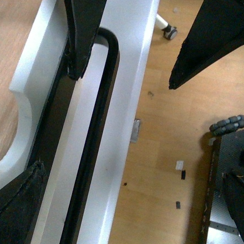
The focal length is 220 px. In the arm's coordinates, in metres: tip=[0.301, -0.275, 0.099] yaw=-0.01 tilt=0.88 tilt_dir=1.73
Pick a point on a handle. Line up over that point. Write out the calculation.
Handle: at (99, 126)
Where the gripper would land: (149, 193)
Offset right in the picture ≈ -0.020 m
Offset up in the picture ≈ 0.027 m
Picture right, in the arm's axes = (cos(yaw), sin(yaw)) = (cos(-0.01), sin(-0.01)) = (1.000, -0.010)
Picture up, in the arm's axes = (-sin(yaw), cos(yaw)) = (0.010, 1.000)
Move = offset right · picture right + offset up · picture up = -0.020 · (1.000, -0.010) + 0.027 · (0.010, 1.000) = (-0.020, 0.027) m
Goal = tip + move = (0.301, -0.275) + (-0.020, 0.027) = (0.281, -0.248) m
Distance to move = √((-0.020)² + 0.027²) = 0.034 m
Lined up before the move (within 0.02 m)? 0.034 ≥ 0.02, so no
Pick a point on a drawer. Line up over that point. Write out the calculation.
Drawer: at (137, 65)
Where the gripper would land: (149, 193)
Offset right in the picture ≈ -0.003 m
Offset up in the picture ≈ 0.166 m
Picture right, in the arm's axes = (cos(yaw), sin(yaw)) = (cos(-0.01), sin(-0.01)) = (1.000, -0.010)
Picture up, in the arm's axes = (-sin(yaw), cos(yaw)) = (0.010, 1.000)
Move = offset right · picture right + offset up · picture up = -0.003 · (1.000, -0.010) + 0.166 · (0.010, 1.000) = (-0.001, 0.166) m
Goal = tip + move = (0.301, -0.275) + (-0.001, 0.166) = (0.300, -0.109) m
Distance to move = √((-0.001)² + 0.166²) = 0.166 m
Lined up before the move (within 0.02 m)? 0.166 ≥ 0.02, so no
